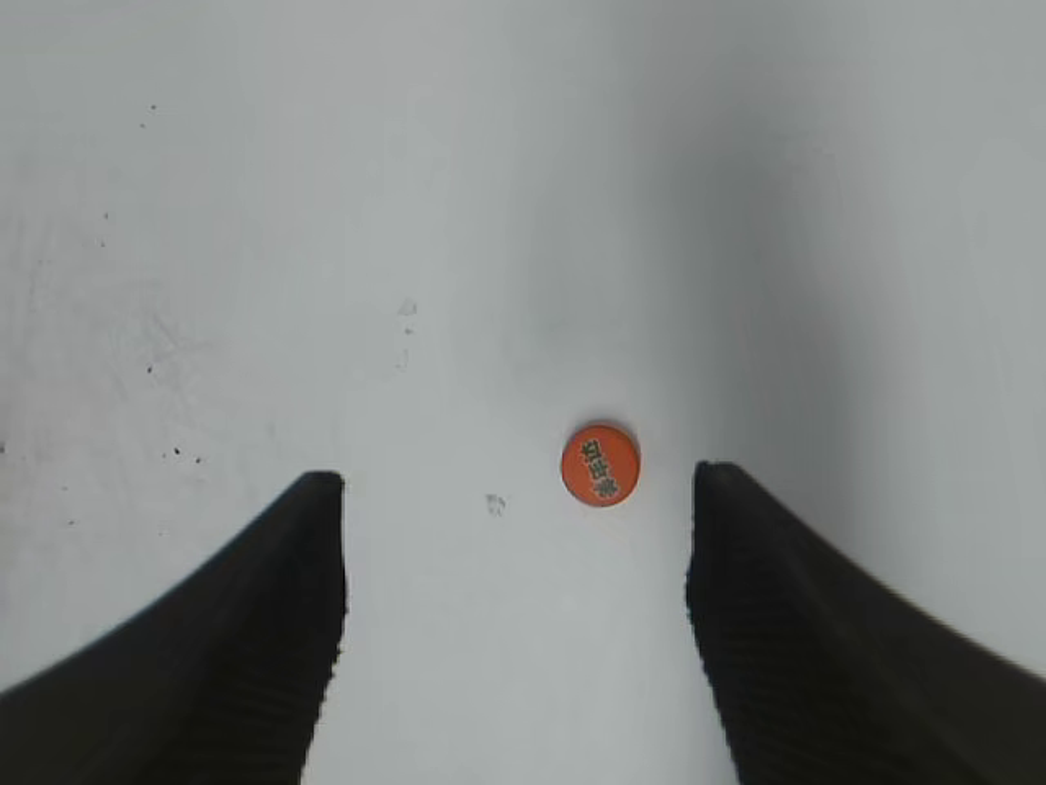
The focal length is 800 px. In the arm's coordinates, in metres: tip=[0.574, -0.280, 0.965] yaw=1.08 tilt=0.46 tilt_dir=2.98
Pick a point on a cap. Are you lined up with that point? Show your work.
Cap: at (600, 465)
Going straight down, the gripper lands at: (585, 437)
Gap right in the picture ≈ 0.005 m
Gap up in the picture ≈ -0.010 m
Picture right, in the arm's axes = (cos(yaw), sin(yaw)) = (cos(1.08), sin(1.08)) = (0.471, 0.882)
Picture up, in the arm's axes = (-sin(yaw), cos(yaw)) = (-0.882, 0.471)
Move = gap right × picture right + gap up × picture up = 0.005 × (0.471, 0.882) + (-0.010) × (-0.882, 0.471) = (0.011, 0.000) m
Target = tip + move = (0.574, -0.280) + (0.011, 0.000) = (0.585, -0.280) m
Length of the move = √(0.011² + 0.000²) = 0.011 m
Lined up (within 0.02 m)? 0.011 < 0.02, so yes
